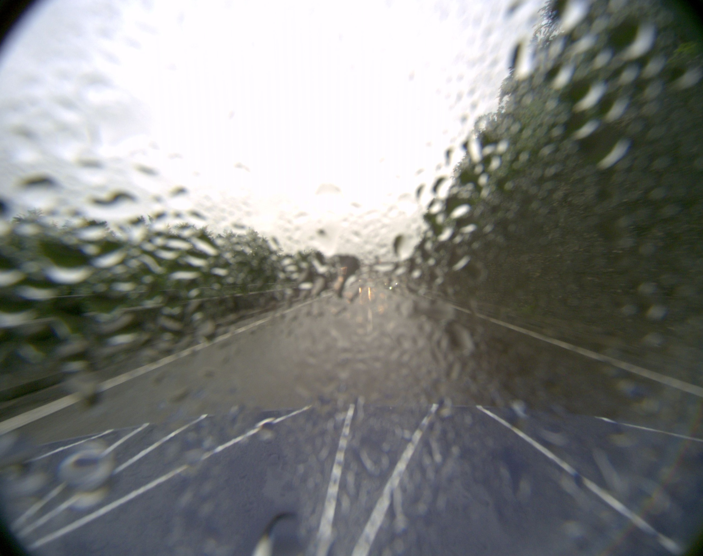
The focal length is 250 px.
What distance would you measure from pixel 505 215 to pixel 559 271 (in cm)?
546

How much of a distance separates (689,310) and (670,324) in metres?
0.36

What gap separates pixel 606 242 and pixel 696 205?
1674mm

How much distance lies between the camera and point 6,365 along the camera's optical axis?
372 cm

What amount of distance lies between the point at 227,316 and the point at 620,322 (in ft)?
37.4

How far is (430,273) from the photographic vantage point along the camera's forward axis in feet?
81.9

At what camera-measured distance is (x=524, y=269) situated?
31.0 ft

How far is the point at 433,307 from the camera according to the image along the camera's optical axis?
12.4 m

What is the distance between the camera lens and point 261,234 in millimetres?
37281

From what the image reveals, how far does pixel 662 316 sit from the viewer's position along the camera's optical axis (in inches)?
187

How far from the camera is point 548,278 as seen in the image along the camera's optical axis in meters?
8.05

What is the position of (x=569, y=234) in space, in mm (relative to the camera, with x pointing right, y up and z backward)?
(6706, 1431, -7631)

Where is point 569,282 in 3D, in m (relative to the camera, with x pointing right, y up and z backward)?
(6.22, -0.05, -7.09)

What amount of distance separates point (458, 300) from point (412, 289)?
14110 mm

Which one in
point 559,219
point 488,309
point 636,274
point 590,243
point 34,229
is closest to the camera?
point 636,274

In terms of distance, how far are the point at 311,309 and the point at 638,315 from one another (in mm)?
11585

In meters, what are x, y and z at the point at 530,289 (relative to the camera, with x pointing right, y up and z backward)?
(6.38, -0.32, -8.84)

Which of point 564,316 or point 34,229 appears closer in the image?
point 564,316

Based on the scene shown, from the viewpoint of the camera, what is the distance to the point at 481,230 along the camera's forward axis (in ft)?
48.0

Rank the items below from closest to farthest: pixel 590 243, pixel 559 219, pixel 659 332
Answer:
pixel 659 332 < pixel 590 243 < pixel 559 219

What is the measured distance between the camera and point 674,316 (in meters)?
4.59

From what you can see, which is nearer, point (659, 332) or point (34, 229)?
point (659, 332)

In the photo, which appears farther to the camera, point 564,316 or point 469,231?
point 469,231
